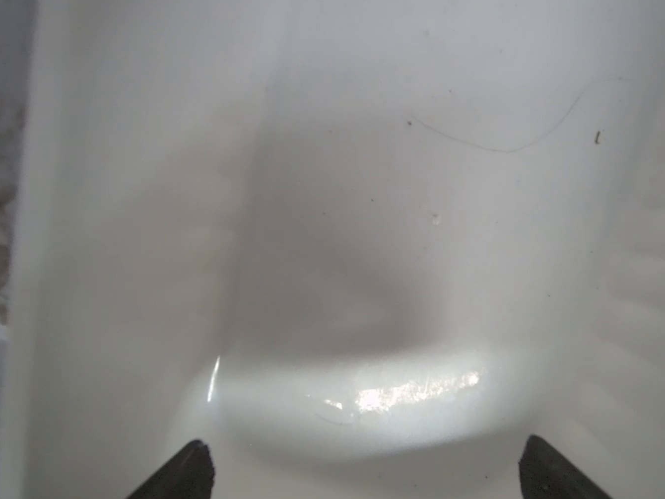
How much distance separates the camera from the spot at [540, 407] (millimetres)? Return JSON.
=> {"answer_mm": 125}
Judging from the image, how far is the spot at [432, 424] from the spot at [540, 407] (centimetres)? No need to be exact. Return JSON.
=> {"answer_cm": 4}
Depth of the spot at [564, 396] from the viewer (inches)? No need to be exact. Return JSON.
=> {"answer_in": 5}
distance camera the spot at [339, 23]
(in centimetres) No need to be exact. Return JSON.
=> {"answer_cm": 11}
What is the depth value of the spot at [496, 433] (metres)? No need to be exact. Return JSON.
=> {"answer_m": 0.13}
